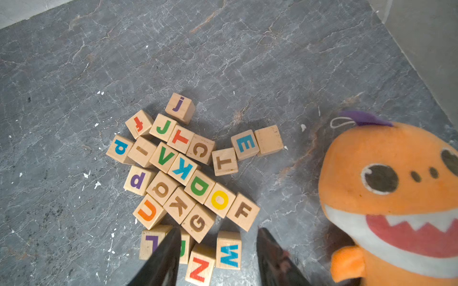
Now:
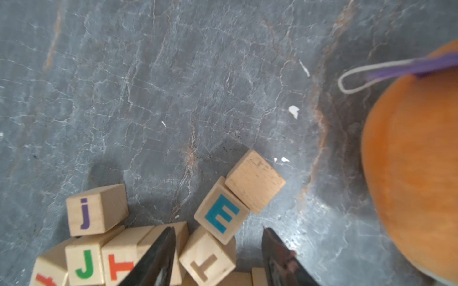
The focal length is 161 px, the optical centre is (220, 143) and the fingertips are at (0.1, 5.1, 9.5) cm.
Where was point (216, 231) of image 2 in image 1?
[238, 149]
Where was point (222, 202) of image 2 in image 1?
[248, 138]
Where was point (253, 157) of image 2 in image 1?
[274, 127]
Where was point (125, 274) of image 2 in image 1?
[180, 143]
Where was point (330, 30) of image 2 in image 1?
[340, 102]
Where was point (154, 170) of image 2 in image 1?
[215, 111]
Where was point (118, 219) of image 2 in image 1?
[186, 121]
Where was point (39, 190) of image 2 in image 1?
[148, 84]
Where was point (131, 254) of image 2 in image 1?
[189, 136]
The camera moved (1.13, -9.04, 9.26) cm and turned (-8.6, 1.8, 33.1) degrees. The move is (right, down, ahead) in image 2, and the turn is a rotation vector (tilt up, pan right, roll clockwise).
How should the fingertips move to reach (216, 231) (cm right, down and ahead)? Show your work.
Match in image 1: (238, 149)
Lens distortion: small
Without the rotation = (238, 149) rotated by (8.6, -1.8, -33.1) degrees = (227, 117)
Shift in y = 117 - 231 = -114 px
Pixels from centre = 117 - 143 = -26 px
Depth = (focal length · move down - pixels from centre · move ahead) / shift = (161 · (-9.04) - (-26) · 9.26) / (-114) = (-1455.44 - (-240.76)) / (-114) = -1214.68 / (-114) = 10.7 cm
Right of the camera ≈ -0.3 cm
Down from the camera ≈ 5.5 cm
From the fingertips = (right, down, depth) - fingertips = (-0.3, 5.5, 10.7) - (0.1, 5.1, 9.5) = (-0.4, 0.4, 1.2) cm
Between the fingers? maybe
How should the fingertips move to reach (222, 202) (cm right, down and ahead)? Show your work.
Match in image 1: (248, 138)
Lens distortion: small
Without the rotation = (248, 138) rotated by (8.6, -1.8, -33.1) degrees = (229, 101)
Shift in y = 101 - 202 = -101 px
Pixels from centre = 101 - 143 = -42 px
Depth = (focal length · move down - pixels from centre · move ahead) / shift = (161 · (-9.04) - (-42) · 9.26) / (-101) = (-1455.44 - (-388.92)) / (-101) = -1066.52 / (-101) = 10.6 cm
Right of the camera ≈ 0.1 cm
Down from the camera ≈ 3.7 cm
From the fingertips = (right, down, depth) - fingertips = (0.1, 3.7, 10.6) - (0.1, 5.1, 9.5) = (0.0, -1.4, 1.1) cm
Between the fingers? no
